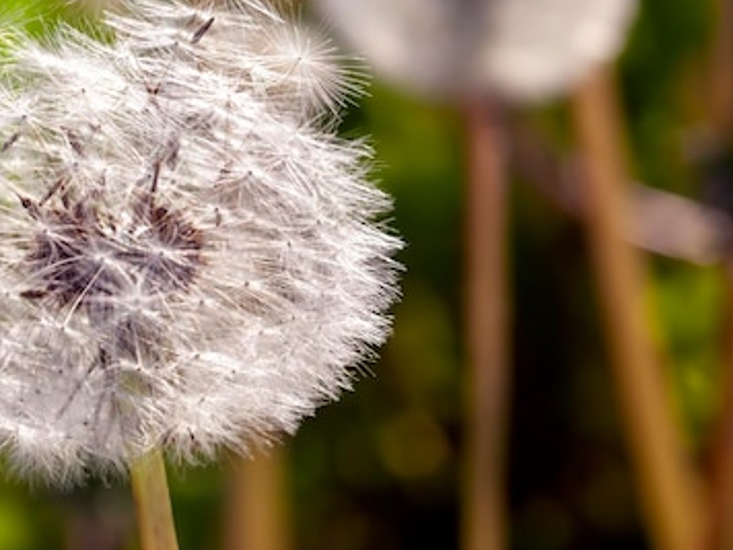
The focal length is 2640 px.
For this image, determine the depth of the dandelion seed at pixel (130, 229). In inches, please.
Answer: 8.1 inches
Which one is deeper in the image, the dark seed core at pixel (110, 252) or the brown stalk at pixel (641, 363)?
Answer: The brown stalk
